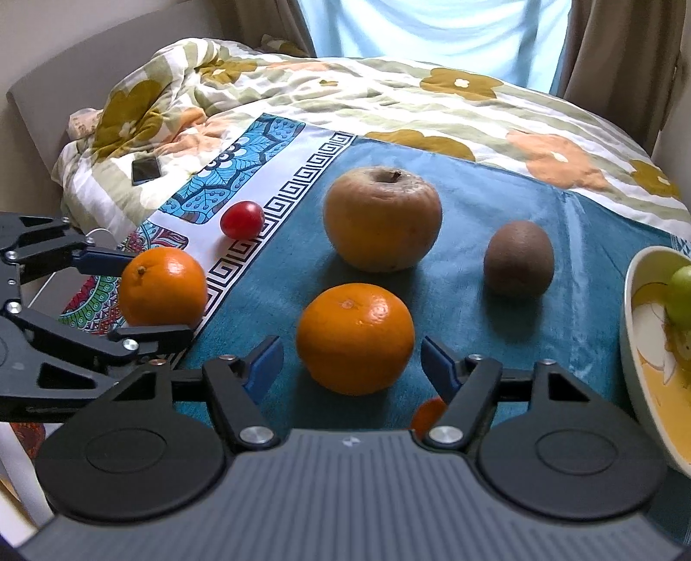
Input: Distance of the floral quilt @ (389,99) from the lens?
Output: 0.84 m
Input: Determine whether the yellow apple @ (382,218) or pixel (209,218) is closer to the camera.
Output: the yellow apple @ (382,218)
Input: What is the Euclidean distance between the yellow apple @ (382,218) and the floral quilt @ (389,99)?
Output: 0.81 m
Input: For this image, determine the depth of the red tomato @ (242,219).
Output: 0.22 m
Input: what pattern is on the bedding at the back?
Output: big flowers and wavy stripes
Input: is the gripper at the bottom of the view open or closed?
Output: it's open
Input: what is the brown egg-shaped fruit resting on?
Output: it's resting on the blue cloth.
